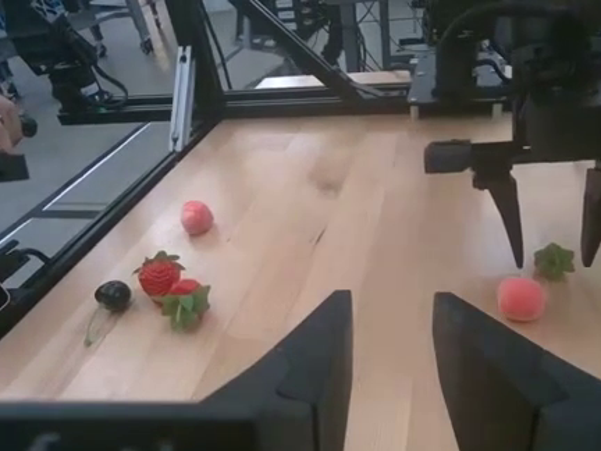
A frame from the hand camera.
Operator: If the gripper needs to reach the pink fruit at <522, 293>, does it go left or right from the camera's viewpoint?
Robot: right
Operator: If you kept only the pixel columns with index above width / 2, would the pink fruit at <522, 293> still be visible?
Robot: yes
